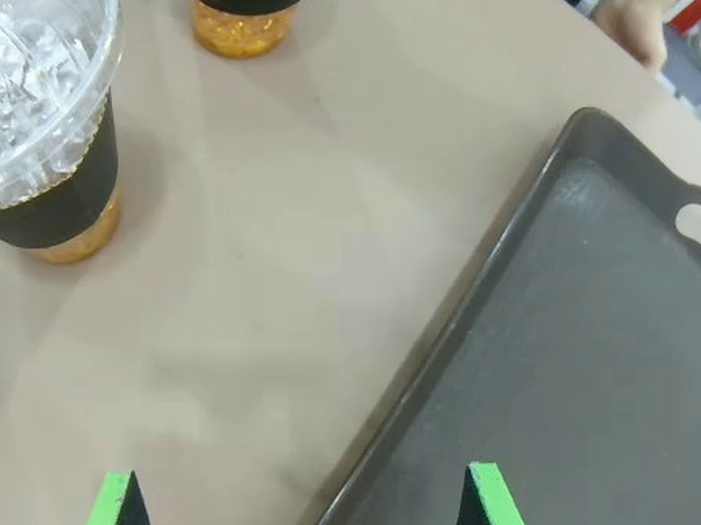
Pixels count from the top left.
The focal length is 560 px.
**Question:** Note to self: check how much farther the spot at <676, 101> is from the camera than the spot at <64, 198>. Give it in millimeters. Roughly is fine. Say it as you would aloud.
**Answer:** two hundred one millimetres

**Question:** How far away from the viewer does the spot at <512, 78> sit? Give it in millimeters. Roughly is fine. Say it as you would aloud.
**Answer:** three hundred thirty-eight millimetres

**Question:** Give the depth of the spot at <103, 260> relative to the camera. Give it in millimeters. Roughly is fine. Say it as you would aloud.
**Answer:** two hundred fifty-seven millimetres

